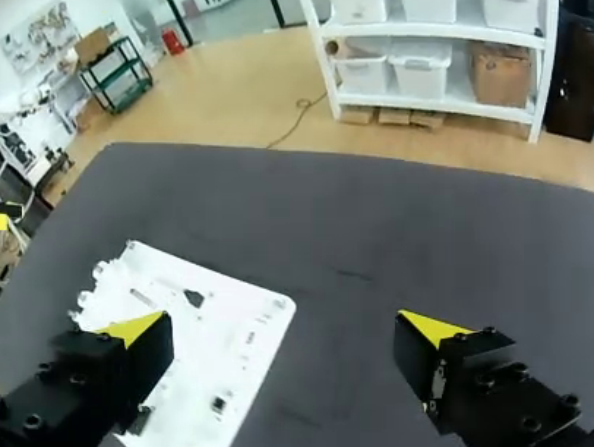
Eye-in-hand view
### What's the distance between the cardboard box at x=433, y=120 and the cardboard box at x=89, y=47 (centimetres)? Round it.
300 centimeters

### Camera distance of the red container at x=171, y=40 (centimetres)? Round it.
299 centimeters

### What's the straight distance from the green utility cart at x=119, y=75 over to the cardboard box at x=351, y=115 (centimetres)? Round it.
237 centimeters

